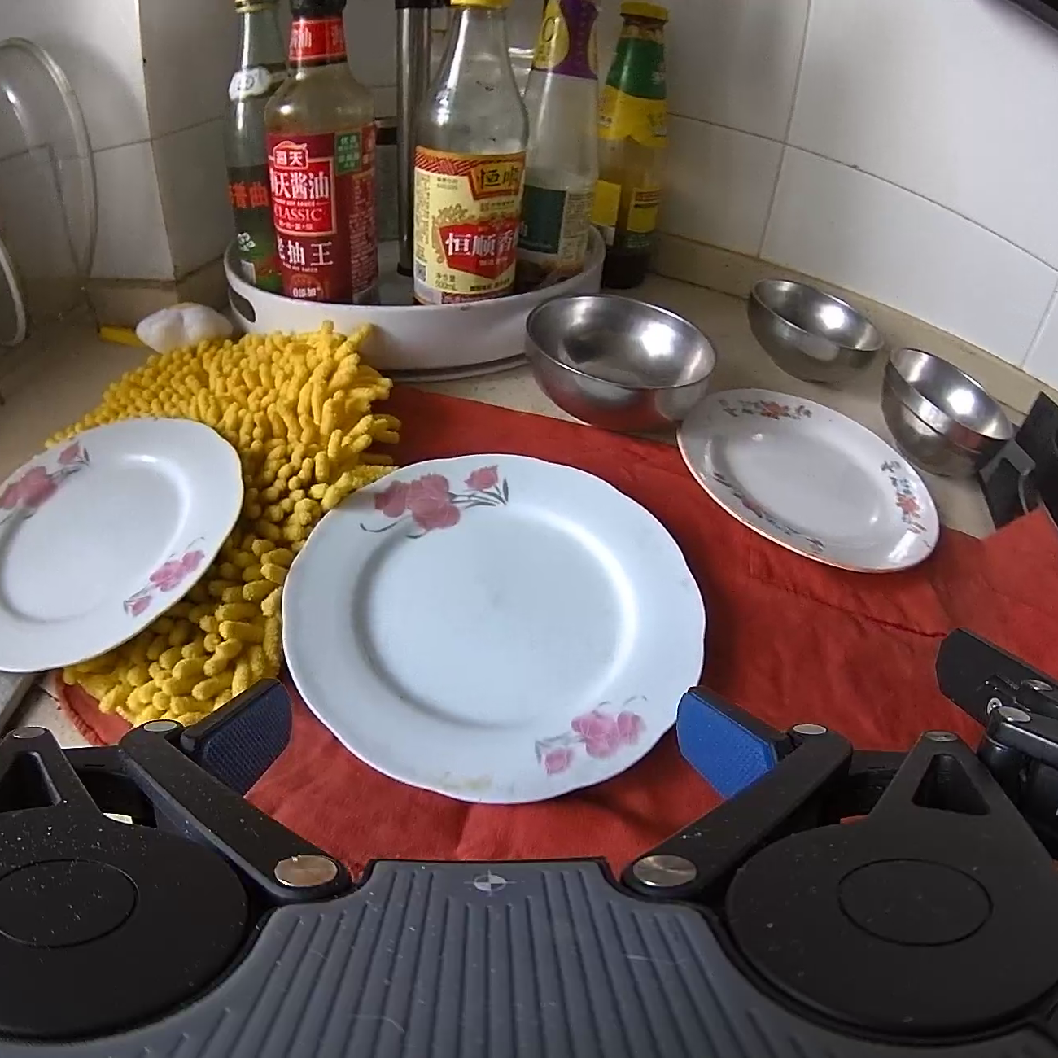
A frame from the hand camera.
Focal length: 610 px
Checking the large white floral plate @ (492, 626) against the top bowl @ (800, 332), the farther from the camera turns out to be the top bowl.
Measured across, the large white floral plate @ (492, 626) comes to 17 cm.
